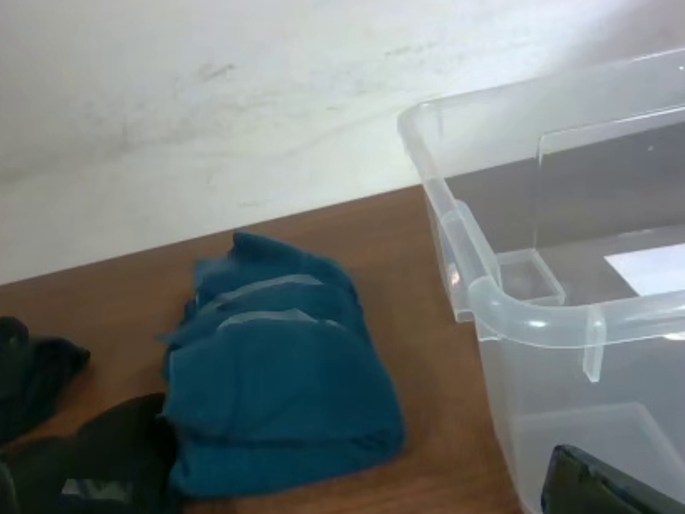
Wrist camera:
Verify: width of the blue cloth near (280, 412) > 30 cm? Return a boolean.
false

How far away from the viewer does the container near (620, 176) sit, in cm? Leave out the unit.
40.5

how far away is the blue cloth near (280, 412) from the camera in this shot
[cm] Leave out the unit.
27.7

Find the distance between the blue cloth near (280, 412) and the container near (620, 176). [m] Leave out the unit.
0.320

